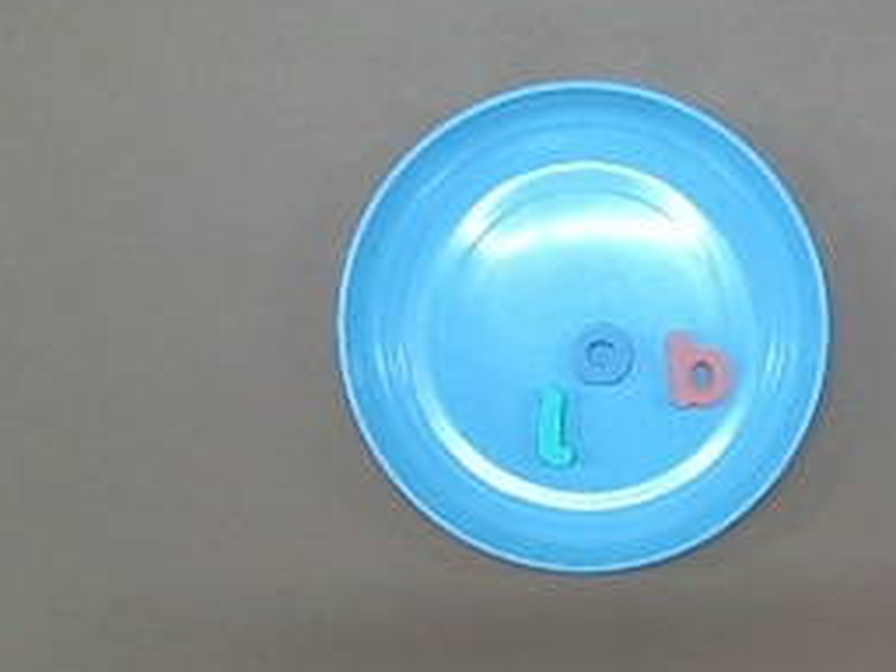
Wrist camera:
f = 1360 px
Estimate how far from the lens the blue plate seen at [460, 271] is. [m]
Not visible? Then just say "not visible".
~0.565 metres
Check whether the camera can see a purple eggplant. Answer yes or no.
no
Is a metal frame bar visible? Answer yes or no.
no
